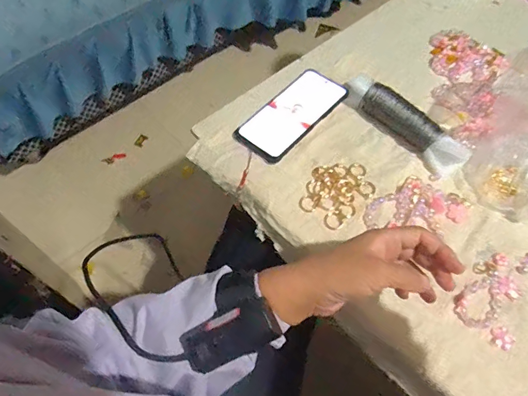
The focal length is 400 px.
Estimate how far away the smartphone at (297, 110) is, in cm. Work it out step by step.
Edges: (251, 150), (328, 78)
Real span parallel to the image plane ≈ 14.3 cm
Span in the image = √((328 − 251)² + (150 − 78)²) = 105 px
Depth = focal length × real span / span in the image = 400 × 14.3 / 105 = 54.5 cm
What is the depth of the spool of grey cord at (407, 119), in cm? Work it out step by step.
Edges: (349, 80), (459, 167)
Real span parallel to the image plane ≈ 18.6 cm
Span in the image = √((459 − 349)² + (167 − 80)²) = 140 px
Depth = focal length × real span / span in the image = 400 × 18.6 / 140 = 53.1 cm
